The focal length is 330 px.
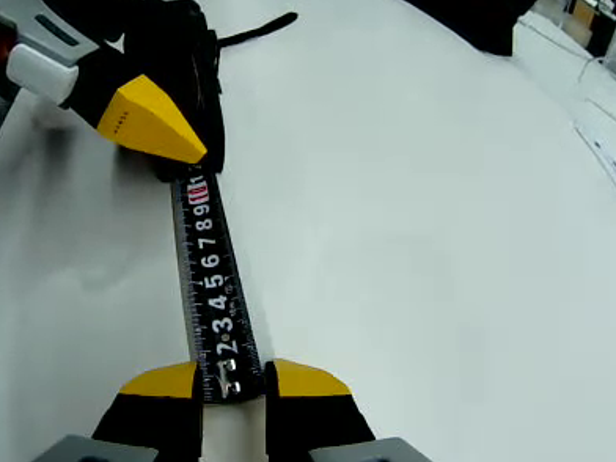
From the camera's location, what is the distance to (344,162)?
0.637 feet

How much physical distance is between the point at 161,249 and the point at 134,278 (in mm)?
20

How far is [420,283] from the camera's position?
0.16 metres

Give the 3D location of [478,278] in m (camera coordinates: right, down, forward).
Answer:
(0.095, 0.028, 0.165)

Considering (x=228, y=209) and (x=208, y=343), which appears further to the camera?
(x=228, y=209)

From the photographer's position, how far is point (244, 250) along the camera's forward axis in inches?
6.27

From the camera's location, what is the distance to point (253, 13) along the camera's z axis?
30.7cm

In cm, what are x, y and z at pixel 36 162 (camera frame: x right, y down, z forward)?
(-18.8, -4.5, 17.3)

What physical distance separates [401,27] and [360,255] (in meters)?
0.28

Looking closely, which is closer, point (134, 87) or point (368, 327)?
point (134, 87)

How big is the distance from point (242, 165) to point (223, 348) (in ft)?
0.36

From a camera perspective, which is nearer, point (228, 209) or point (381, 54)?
point (228, 209)

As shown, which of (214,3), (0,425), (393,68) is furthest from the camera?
(214,3)

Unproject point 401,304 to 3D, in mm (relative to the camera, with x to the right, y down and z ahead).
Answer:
(46, 35, 155)

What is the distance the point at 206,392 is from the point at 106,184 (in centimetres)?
13.6

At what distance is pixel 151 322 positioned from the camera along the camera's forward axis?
0.13 metres

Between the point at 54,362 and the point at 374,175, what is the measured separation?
0.20 m

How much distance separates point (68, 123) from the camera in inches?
7.83

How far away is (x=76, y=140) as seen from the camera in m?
0.19

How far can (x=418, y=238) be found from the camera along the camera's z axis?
0.570ft

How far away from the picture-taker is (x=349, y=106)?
221 mm

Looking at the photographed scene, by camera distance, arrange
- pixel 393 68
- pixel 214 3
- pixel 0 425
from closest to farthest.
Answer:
pixel 0 425 < pixel 393 68 < pixel 214 3

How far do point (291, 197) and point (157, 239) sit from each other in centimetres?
7.4
